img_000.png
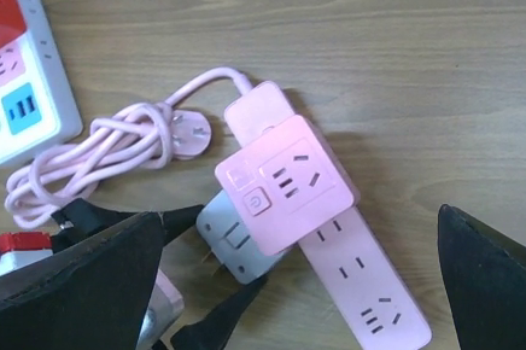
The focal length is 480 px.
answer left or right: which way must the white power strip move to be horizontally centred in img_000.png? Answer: Right
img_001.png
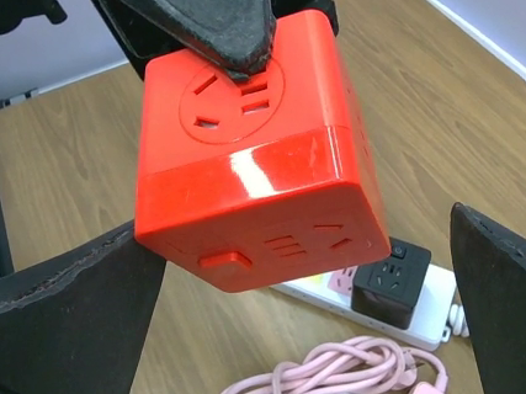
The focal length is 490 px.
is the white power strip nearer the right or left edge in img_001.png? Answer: Right
